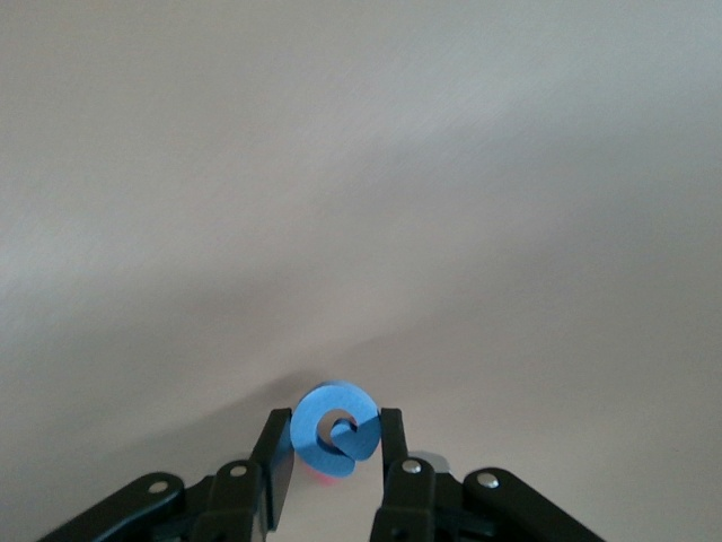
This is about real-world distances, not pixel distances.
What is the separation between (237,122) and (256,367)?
104 mm

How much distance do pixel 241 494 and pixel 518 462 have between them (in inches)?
6.42

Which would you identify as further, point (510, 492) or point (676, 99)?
point (676, 99)

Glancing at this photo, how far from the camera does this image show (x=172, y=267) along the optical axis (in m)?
0.18

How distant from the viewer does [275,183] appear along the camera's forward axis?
0.603 feet

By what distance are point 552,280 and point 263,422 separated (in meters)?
0.15

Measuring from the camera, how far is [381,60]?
0.18 m

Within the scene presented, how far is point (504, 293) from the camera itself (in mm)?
207

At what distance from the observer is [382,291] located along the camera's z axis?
197 millimetres

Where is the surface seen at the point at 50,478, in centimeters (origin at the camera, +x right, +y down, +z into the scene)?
(-13.2, 8.6, 18.2)

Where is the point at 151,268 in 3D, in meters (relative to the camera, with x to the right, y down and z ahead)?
(-0.087, -0.002, 0.179)

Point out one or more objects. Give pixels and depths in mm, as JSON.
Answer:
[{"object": "round blue letter", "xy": [334, 431], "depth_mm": 147}]

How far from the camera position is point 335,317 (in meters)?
0.20

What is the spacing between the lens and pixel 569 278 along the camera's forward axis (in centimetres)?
21.2

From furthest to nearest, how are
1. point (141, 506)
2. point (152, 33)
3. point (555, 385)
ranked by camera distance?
1. point (555, 385)
2. point (152, 33)
3. point (141, 506)

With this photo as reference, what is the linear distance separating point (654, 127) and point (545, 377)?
13.4 cm

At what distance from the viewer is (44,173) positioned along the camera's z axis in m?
0.17

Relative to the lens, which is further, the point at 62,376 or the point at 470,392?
the point at 470,392
